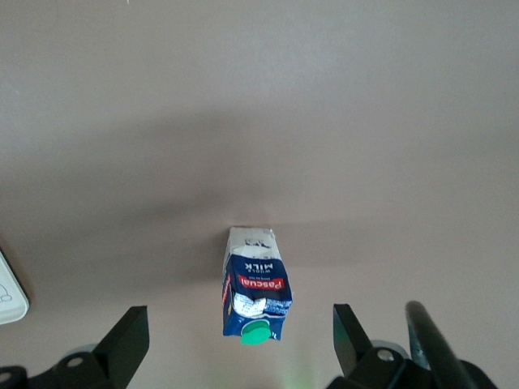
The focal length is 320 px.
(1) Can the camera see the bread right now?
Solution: No.
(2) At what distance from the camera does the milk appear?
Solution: 347 mm.
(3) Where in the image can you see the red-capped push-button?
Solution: This image doesn't seem to have a red-capped push-button in it.
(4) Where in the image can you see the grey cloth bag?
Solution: I can't answer that: there isn't a grey cloth bag in the photo.
